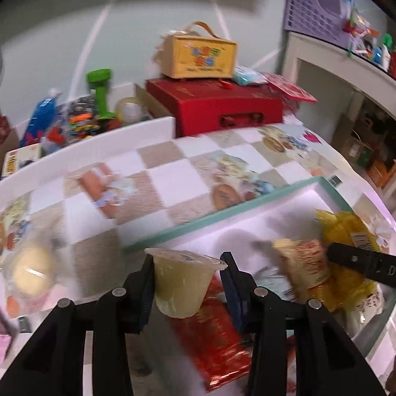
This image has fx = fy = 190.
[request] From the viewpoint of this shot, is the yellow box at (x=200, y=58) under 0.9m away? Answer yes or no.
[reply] Yes.
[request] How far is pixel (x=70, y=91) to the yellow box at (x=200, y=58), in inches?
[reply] Looks like 14.9in.
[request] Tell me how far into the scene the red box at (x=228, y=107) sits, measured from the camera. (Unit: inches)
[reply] It's 15.5in away.
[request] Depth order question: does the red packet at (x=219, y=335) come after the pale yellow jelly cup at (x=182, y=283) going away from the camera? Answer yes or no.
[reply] Yes.
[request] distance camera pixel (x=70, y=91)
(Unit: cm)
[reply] 38.1cm.
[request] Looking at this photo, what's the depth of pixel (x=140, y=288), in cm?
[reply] The depth is 7.9cm.
